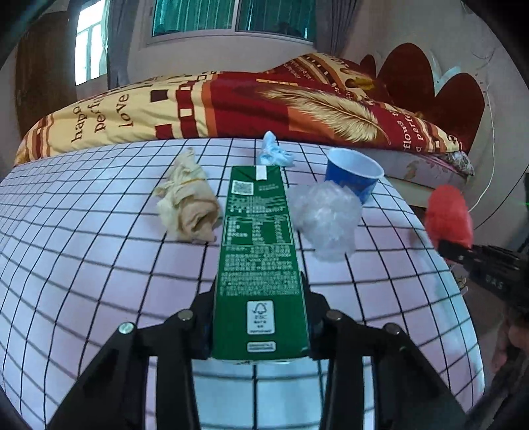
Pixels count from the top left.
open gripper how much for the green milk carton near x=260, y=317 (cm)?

Around 3.6 centimeters.

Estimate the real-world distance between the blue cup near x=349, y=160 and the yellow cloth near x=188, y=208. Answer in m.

Around 0.236 meters.

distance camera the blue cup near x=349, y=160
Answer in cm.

Around 27.0 centimeters.

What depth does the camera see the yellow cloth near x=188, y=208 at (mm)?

Around 178 millimeters.

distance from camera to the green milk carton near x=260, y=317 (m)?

Around 0.073 meters.

